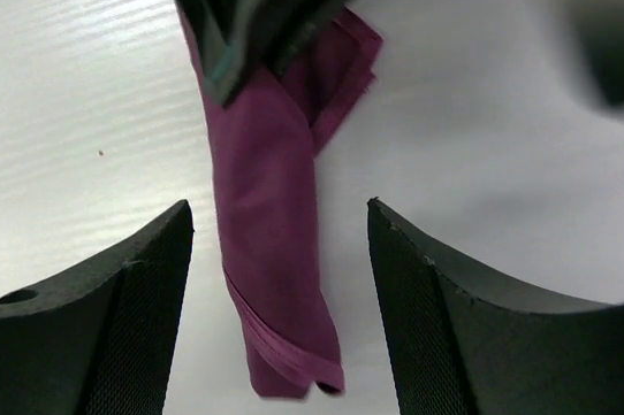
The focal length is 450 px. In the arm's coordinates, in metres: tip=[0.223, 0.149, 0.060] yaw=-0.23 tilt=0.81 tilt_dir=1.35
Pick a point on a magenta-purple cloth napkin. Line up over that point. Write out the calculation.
Magenta-purple cloth napkin: at (266, 139)
Going straight down, the gripper lands at: (279, 202)
Error right in the picture ≈ -0.005 m
Error up in the picture ≈ 0.025 m
Picture right, in the arm's axes = (cos(yaw), sin(yaw)) = (cos(-0.23), sin(-0.23)) = (0.974, -0.228)
Picture up, in the arm's axes = (-sin(yaw), cos(yaw)) = (0.228, 0.974)
Move = error right × picture right + error up × picture up = -0.005 × (0.974, -0.228) + 0.025 × (0.228, 0.974) = (0.001, 0.025) m
New position = tip + move = (0.223, 0.149) + (0.001, 0.025) = (0.224, 0.174) m
Distance to move = √(0.001² + 0.025²) = 0.025 m
Already lined up (within 0.02 m)? 0.025 ≥ 0.02, so no
